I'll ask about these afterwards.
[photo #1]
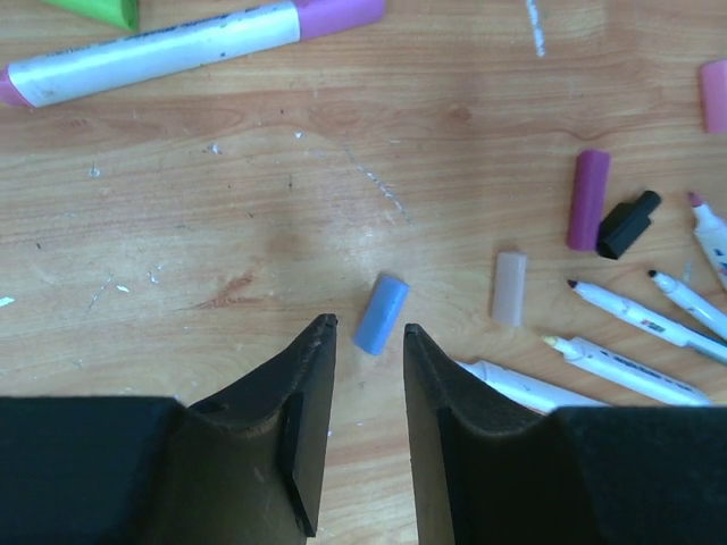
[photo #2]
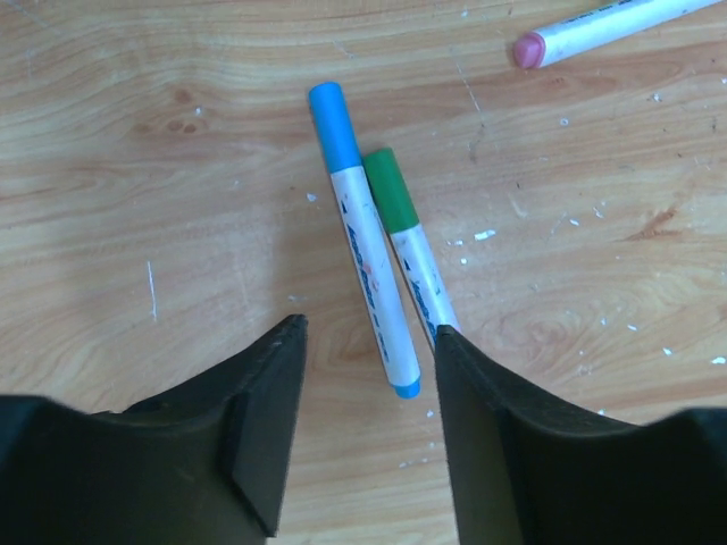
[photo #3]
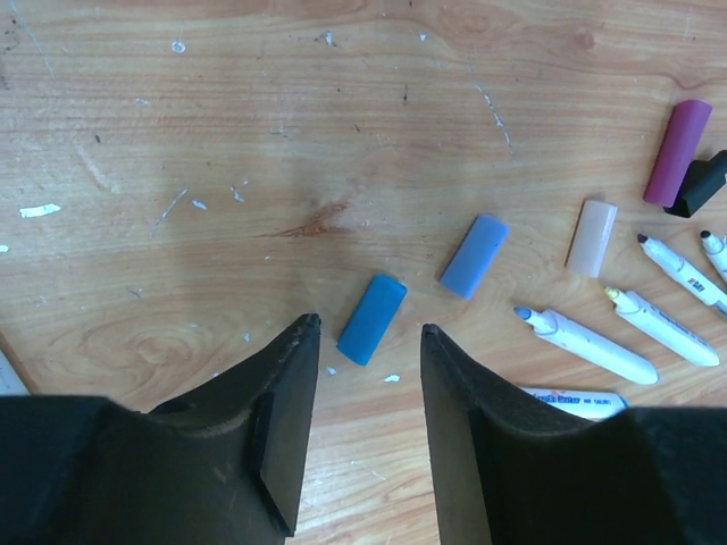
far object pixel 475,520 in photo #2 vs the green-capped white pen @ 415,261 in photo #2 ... The green-capped white pen @ 415,261 in photo #2.
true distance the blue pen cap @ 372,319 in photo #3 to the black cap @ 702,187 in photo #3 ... 0.155 metres.
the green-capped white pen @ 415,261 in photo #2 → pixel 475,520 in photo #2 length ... 0.097 metres.
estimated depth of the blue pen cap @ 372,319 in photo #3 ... 0.150 metres.
